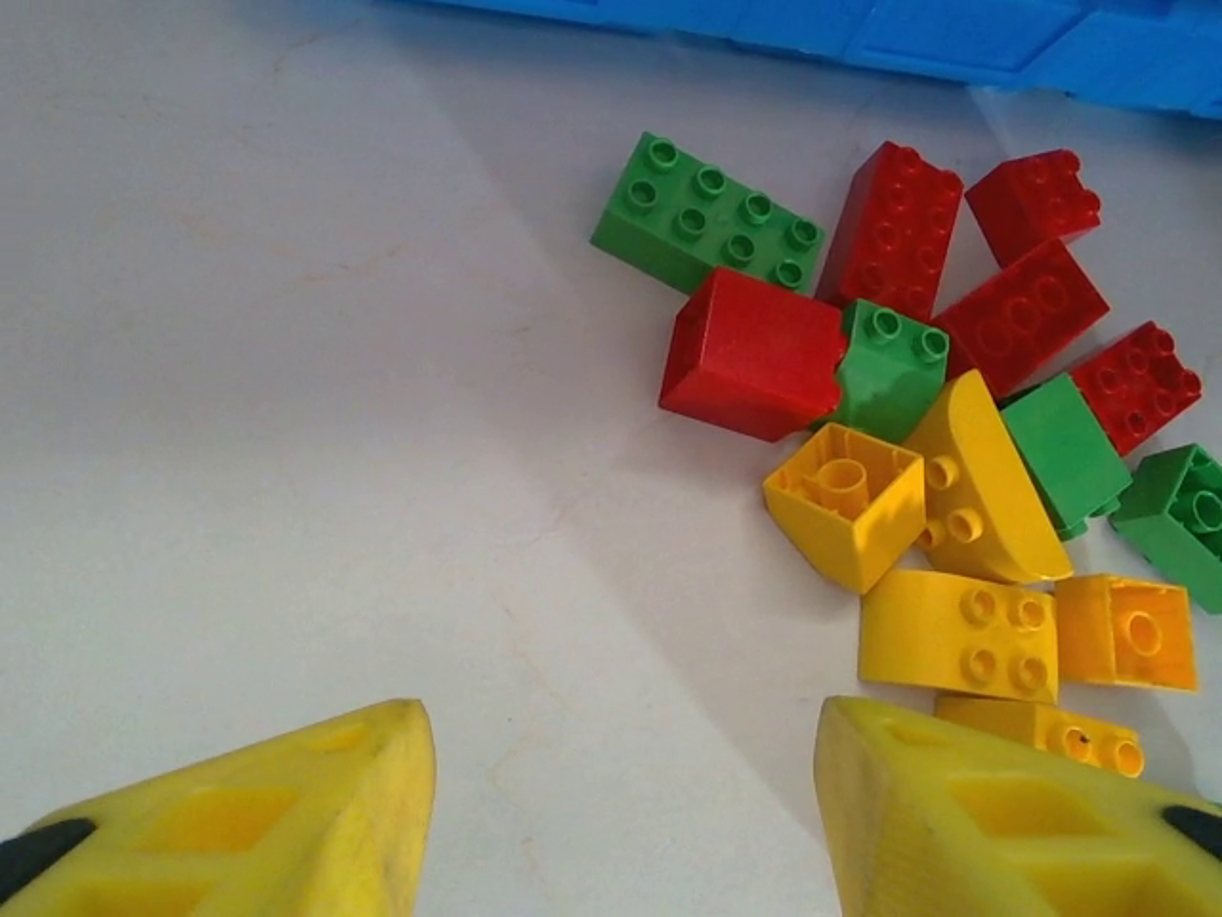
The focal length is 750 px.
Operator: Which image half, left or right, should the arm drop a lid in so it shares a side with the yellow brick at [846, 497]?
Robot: right
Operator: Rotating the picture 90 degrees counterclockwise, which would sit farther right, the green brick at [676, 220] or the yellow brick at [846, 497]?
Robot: the yellow brick
